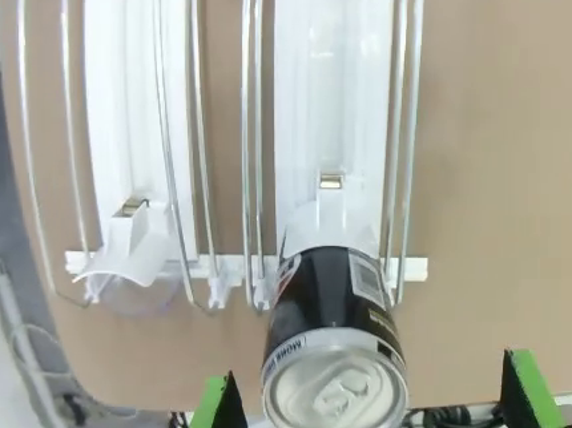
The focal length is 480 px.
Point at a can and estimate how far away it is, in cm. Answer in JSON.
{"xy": [331, 375], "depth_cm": 16.5}
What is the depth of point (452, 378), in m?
0.361
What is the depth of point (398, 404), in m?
0.172
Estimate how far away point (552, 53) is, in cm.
26.5
